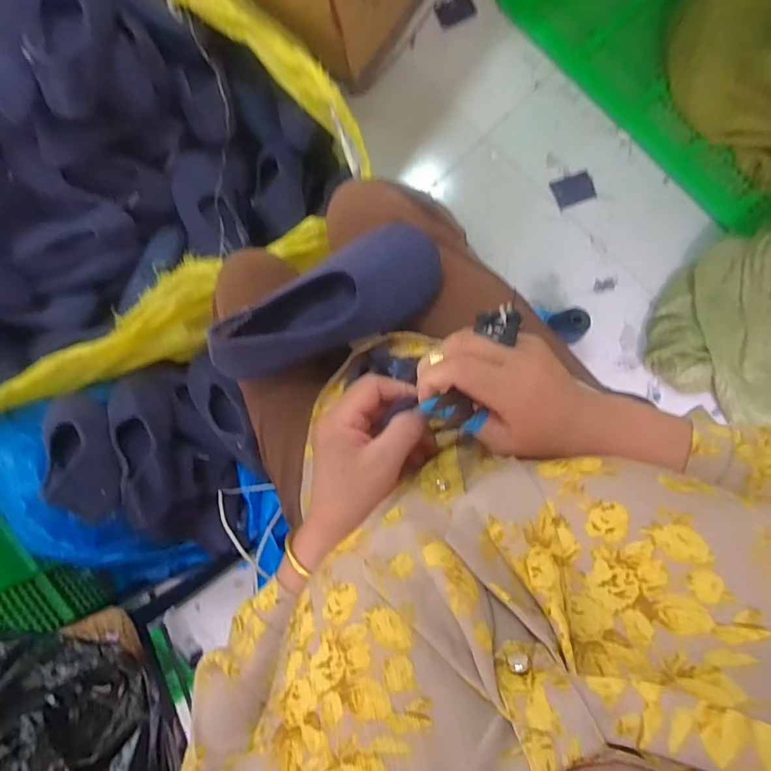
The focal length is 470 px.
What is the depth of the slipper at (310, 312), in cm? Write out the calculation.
Opposite edges: (214, 367), (438, 254)
Real size parallel to the image plane ≈ 25.7 cm
Size in pixels = √((438 - 214)² + (367 - 254)²) = 251 px
Distance = focal length × real size / size in pixels = 470 × 25.7 / 251 = 48.1 cm
